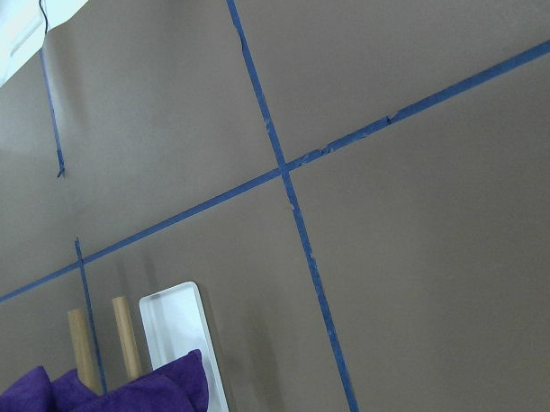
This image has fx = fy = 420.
point x=58, y=97/point x=397, y=365 closer to camera - point x=397, y=365
point x=60, y=204 depth - 71 cm
point x=349, y=323 z-depth - 43 cm
range to point x=499, y=112 - 36 cm
